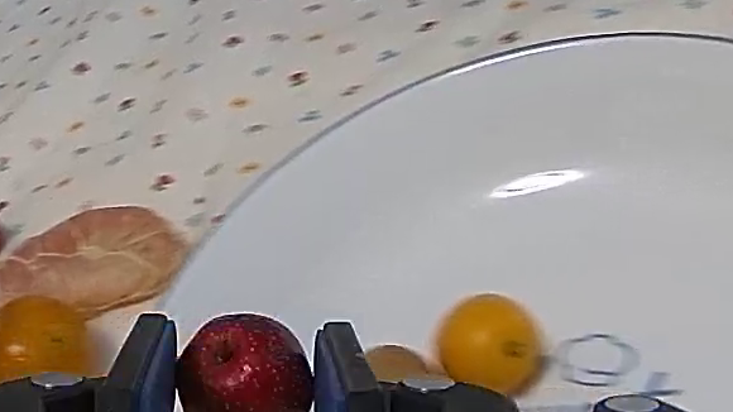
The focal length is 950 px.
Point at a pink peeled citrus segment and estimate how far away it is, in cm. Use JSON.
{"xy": [100, 258], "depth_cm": 31.3}
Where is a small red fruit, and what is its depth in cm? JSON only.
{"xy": [240, 372], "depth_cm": 12.5}
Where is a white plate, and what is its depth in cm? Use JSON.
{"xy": [726, 229], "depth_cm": 21.8}
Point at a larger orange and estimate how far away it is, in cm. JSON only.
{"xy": [37, 331], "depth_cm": 27.3}
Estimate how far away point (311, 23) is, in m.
0.411
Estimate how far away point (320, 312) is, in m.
0.251
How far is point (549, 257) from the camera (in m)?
0.242
